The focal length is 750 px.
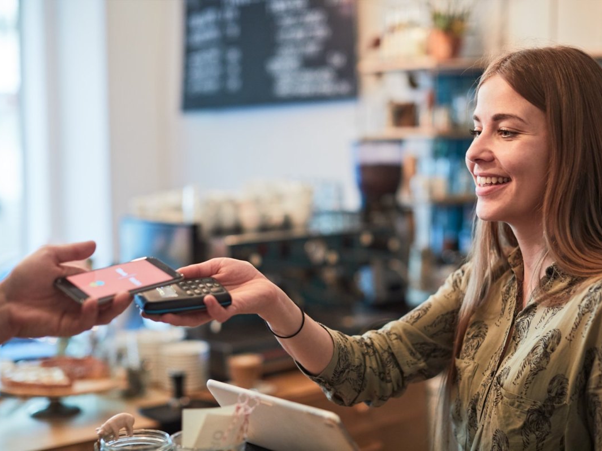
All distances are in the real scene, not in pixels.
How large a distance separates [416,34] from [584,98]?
1.96 metres

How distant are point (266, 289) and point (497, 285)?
1.61 feet

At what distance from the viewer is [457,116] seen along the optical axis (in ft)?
10.6

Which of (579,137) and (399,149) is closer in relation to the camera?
(579,137)

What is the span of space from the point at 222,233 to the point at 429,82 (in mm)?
1304

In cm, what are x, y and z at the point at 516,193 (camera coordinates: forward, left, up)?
(133, -39, 6)

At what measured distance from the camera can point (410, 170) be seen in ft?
10.8

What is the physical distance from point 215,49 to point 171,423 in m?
2.80

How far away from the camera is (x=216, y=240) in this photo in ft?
8.42

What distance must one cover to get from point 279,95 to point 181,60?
0.89 meters

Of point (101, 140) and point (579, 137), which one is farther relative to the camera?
point (101, 140)

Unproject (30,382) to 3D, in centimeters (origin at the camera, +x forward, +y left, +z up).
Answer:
(208, 75, -44)

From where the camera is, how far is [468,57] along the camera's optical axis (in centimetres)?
323

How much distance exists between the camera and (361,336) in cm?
151

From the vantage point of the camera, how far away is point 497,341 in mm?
1396

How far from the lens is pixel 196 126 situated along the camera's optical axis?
4461mm

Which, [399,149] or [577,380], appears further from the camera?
[399,149]

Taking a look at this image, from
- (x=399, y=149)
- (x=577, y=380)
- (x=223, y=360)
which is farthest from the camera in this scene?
(x=399, y=149)

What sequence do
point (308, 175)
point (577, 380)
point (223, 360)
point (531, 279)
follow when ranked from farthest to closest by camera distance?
1. point (308, 175)
2. point (223, 360)
3. point (531, 279)
4. point (577, 380)

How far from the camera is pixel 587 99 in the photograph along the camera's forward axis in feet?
4.22

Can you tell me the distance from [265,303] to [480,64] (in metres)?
0.78

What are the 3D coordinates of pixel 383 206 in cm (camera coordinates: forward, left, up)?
(318, -35, 8)

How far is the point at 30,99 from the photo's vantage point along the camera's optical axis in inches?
160
